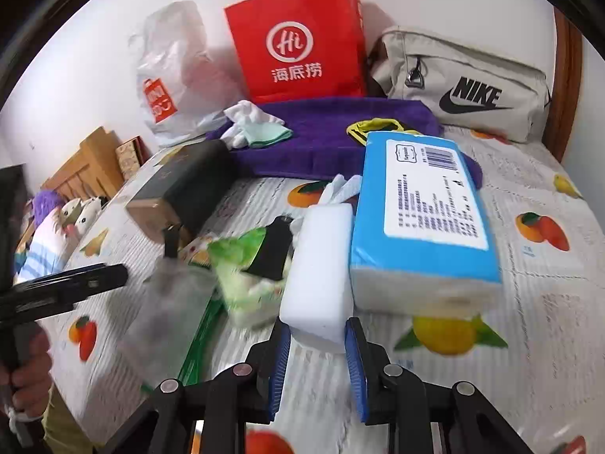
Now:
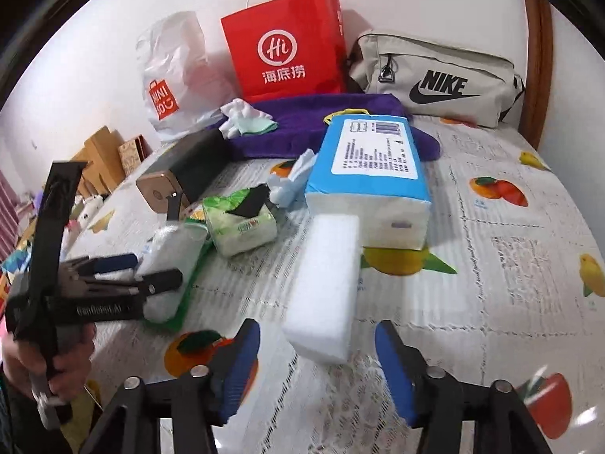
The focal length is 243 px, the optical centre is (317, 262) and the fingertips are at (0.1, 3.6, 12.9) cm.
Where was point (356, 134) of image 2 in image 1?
[405, 166]
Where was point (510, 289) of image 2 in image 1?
[555, 361]
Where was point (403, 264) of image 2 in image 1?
[456, 340]
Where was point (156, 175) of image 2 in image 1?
[147, 205]
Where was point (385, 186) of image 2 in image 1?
[453, 262]
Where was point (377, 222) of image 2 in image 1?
[434, 297]
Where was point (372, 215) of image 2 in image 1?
[430, 292]
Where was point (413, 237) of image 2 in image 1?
[469, 311]
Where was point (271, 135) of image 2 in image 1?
[286, 149]
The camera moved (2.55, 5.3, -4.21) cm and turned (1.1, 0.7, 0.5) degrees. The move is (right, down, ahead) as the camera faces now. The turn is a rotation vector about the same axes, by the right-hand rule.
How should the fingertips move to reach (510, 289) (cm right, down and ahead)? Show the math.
Same point in image 1: (555, 361)
Lens distortion: too large to triangulate
Estimated depth ≈ 14.9 cm
Right of the camera ≈ 15.5 cm
Down from the camera ≈ 2.2 cm
Offset = (right, down, depth) - fingertips = (15.5, 2.2, 14.9) - (0.1, 3.6, 12.9) = (15.4, -1.4, 2.0) cm
Would closing now pinch that exact spot? no
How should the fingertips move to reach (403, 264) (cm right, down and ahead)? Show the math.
Same point in image 1: (456, 340)
Lens distortion: too large to triangulate
Estimated depth ≈ 18.1 cm
Right of the camera ≈ 6.7 cm
Down from the camera ≈ 0.2 cm
Offset = (right, down, depth) - fingertips = (6.7, 0.2, 18.1) - (0.1, 3.6, 12.9) = (6.6, -3.4, 5.2) cm
Would closing now pinch that exact spot? no
